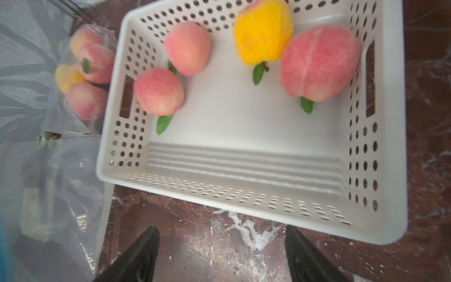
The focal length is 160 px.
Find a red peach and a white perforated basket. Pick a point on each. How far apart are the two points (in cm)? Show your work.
Red peach: pixel (158, 93), depth ≈ 23.6 cm
White perforated basket: pixel (242, 155), depth ≈ 24.0 cm
Offset across the image ≈ 15.1 cm
Depth offset = 24.0 - 23.6 = 0.4 cm
Total distance = sqrt(offset across the image^2 + depth offset^2) = sqrt(15.1^2 + 0.4^2) = 15.1 cm
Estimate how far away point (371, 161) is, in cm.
13.7
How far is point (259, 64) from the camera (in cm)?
24.0
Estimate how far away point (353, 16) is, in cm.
18.7
